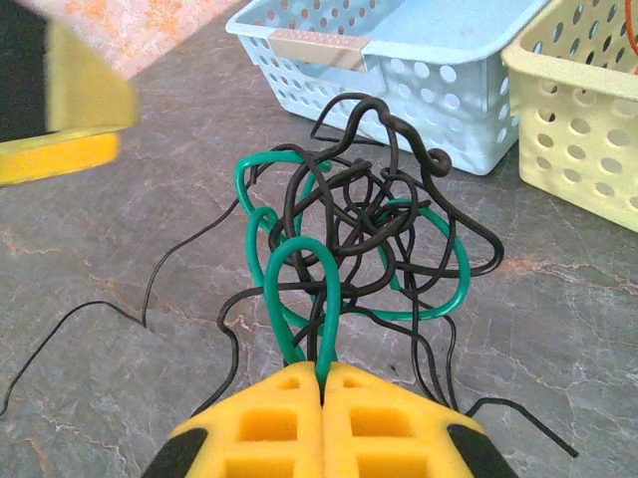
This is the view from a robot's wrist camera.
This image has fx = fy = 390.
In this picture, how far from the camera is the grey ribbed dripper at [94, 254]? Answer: I don't see any grey ribbed dripper in this image.
